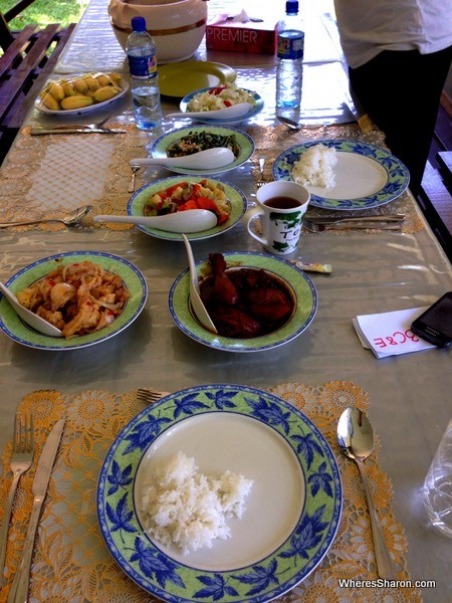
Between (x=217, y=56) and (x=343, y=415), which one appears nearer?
(x=343, y=415)

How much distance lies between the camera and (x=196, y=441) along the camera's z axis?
2.23 ft

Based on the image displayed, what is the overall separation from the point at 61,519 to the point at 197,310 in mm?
375

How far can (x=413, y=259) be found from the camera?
3.35 ft

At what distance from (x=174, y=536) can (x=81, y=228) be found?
0.80 metres

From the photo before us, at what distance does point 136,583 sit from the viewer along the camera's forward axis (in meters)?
0.54

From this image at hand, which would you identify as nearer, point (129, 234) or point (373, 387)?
point (373, 387)

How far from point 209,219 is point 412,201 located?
51cm

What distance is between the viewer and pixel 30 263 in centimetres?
102

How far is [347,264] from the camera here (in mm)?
1021

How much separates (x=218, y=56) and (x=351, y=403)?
170cm

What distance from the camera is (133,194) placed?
1.17 metres

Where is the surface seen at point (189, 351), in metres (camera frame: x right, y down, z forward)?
(-0.06, 0.09, 0.85)

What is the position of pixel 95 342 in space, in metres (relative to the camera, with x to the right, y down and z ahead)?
(-0.21, 0.07, 0.80)

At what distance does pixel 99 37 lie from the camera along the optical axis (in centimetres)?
215

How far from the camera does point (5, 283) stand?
93cm

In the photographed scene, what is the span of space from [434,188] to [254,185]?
1462 mm

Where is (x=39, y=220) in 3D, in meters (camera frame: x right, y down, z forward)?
(-0.45, -0.20, 1.17)

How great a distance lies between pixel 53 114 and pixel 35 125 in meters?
0.07

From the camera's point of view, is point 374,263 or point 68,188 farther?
point 68,188

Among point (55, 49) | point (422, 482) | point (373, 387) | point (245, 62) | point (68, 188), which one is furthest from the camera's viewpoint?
point (55, 49)

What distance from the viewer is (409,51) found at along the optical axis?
62.6 inches

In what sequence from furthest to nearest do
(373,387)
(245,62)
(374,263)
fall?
(245,62) > (374,263) > (373,387)
